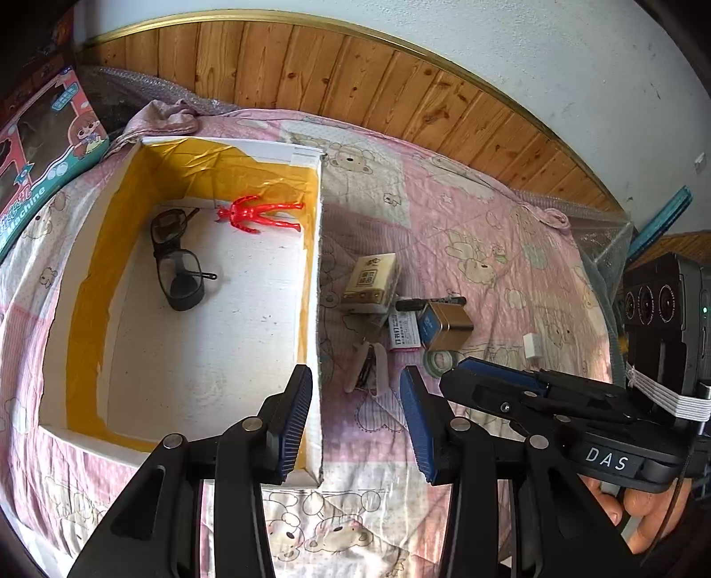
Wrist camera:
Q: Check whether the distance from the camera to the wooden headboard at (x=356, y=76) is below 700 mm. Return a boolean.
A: true
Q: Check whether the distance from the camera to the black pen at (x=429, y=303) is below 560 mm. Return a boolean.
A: true
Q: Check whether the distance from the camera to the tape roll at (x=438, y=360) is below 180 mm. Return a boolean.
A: false
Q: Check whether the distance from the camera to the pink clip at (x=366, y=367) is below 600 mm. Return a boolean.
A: true
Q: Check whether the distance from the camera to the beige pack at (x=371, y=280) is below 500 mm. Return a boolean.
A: true
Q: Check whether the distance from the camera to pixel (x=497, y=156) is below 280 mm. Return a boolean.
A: false
